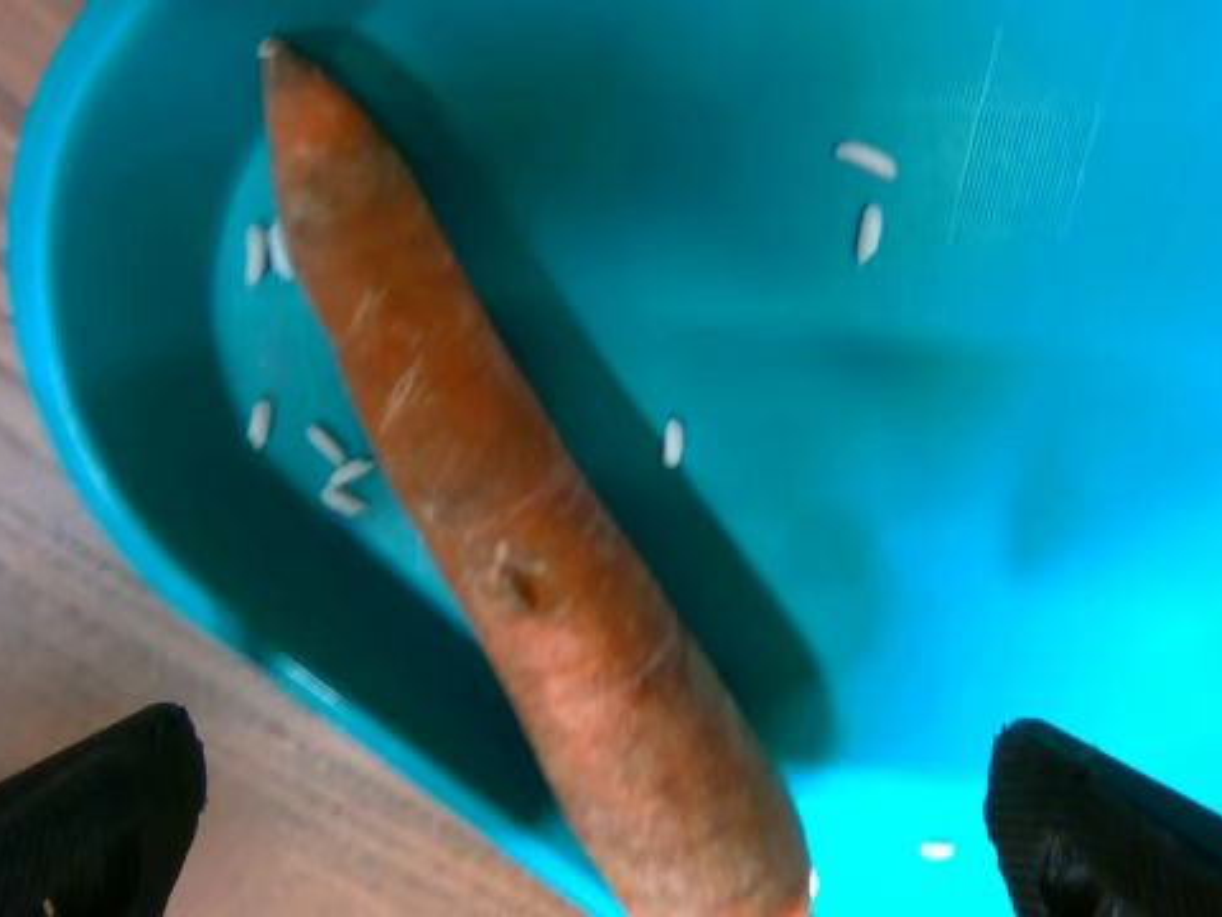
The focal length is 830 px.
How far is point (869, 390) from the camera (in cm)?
10.6
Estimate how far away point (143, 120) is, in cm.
8.1
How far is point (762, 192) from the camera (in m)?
0.10
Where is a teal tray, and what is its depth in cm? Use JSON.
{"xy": [1034, 505], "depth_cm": 11.3}
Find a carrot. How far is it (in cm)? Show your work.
Pixel: (660, 775)
Endpoints: (428, 543), (568, 459)
Size in the image = √((568 - 428)² + (543 - 459)²) = 163 px
Actual size ≈ 1.9 cm
Depth = focal length · actual size / size in the image = 830 · 1.9 / 163 = 9.7 cm
